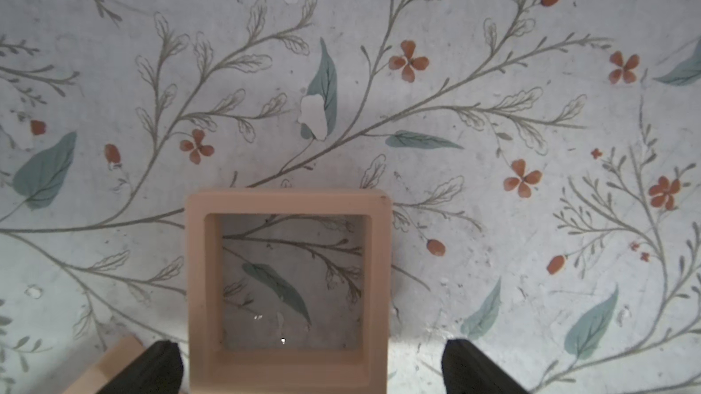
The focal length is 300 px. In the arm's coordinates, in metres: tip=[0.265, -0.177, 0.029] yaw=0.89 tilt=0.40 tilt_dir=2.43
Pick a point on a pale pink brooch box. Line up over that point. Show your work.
Pale pink brooch box: pixel (287, 292)
Spot straight below the gripper: (319, 320)
Error right in the picture ≈ -0.012 m
Error up in the picture ≈ 0.011 m
Picture right, in the arm's axes = (cos(yaw), sin(yaw)) = (cos(0.89), sin(0.89)) = (0.629, 0.777)
Picture up, in the arm's axes = (-sin(yaw), cos(yaw)) = (-0.777, 0.629)
Move = error right * picture right + error up * picture up = -0.012 * (0.629, 0.777) + 0.011 * (-0.777, 0.629) = (-0.016, -0.002) m
Goal = tip + move = (0.265, -0.177) + (-0.016, -0.002) = (0.249, -0.179) m
Distance to move = sqrt((-0.016)^2 + (-0.002)^2) = 0.016 m
Lined up to begin with (within 0.02 m)? 0.016 < 0.02, so yes
